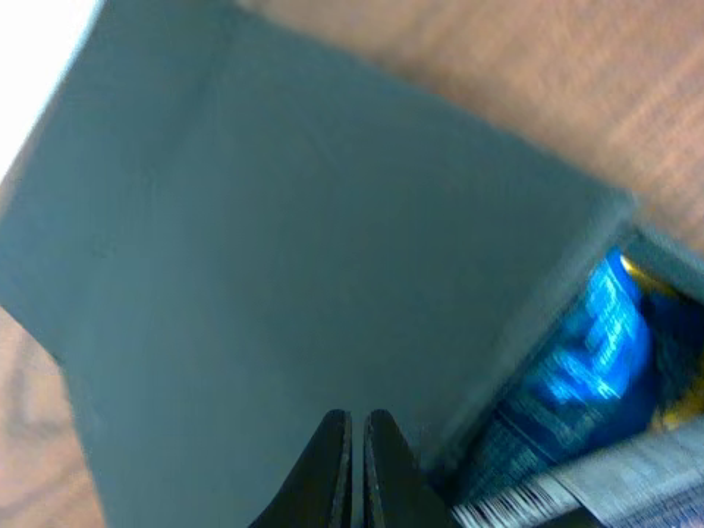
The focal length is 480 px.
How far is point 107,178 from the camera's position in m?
0.230

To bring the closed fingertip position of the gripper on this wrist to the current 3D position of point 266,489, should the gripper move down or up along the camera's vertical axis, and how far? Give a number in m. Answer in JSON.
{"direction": "down", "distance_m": 0.033}

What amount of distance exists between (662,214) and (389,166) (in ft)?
0.341

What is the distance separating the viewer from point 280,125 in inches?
6.72

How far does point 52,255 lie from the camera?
24.5 centimetres

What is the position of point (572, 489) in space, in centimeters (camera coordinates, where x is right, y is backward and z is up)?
(5.0, -10.6, -5.1)

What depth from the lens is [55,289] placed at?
246 millimetres

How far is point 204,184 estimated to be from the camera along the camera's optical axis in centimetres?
19.4

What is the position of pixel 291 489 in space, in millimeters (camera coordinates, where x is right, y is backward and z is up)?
(-8, -63, -30)

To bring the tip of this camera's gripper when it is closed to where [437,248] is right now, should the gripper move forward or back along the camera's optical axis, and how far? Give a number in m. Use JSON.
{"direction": "forward", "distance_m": 0.026}

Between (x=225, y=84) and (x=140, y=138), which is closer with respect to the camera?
(x=225, y=84)

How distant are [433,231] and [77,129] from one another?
202mm

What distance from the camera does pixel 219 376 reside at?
0.540 ft

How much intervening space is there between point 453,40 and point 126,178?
6.27 inches

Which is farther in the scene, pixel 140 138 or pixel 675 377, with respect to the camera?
pixel 140 138

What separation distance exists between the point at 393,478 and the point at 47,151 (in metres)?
0.256

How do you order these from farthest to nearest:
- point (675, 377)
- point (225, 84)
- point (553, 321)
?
1. point (225, 84)
2. point (675, 377)
3. point (553, 321)

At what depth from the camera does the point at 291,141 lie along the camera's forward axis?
0.543ft

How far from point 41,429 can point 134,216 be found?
0.443ft

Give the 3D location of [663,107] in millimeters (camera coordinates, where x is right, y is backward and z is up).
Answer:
(109, -165, 55)

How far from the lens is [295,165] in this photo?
161 mm

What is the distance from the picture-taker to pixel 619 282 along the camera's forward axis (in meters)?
0.122

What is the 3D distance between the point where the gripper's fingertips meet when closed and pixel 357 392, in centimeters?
3.3

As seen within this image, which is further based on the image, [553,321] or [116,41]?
[116,41]

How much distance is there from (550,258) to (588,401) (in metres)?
0.041

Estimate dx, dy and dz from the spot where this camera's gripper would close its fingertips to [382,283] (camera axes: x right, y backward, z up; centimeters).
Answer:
(0.9, -3.4, 2.8)

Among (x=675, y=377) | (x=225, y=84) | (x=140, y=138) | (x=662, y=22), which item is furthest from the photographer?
(x=140, y=138)
